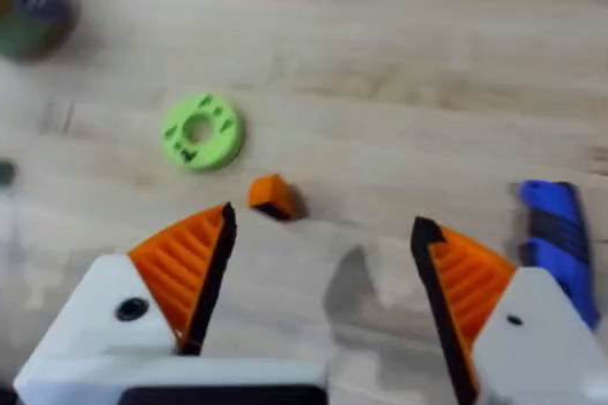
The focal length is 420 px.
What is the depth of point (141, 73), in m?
0.501
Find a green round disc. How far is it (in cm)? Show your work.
Position in the image: (202, 130)
Endpoints: (162, 132), (244, 132)
Apparent size = 244 - 162 = 82 px
Actual size ≈ 9.2 cm
Depth = focal length · actual size / apparent size = 420 · 9.2 / 82 = 47.1 cm
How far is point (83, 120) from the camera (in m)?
0.501
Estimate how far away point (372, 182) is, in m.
0.413
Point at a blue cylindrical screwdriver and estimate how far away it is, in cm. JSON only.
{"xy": [561, 247], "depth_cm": 33.3}
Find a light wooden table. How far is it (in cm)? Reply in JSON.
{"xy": [407, 103], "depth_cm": 42.6}
